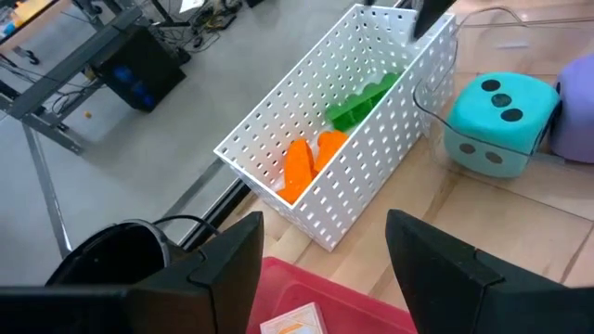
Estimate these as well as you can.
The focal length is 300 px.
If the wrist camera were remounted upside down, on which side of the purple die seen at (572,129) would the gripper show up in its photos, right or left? Right
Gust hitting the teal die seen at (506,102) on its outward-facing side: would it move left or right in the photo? Left
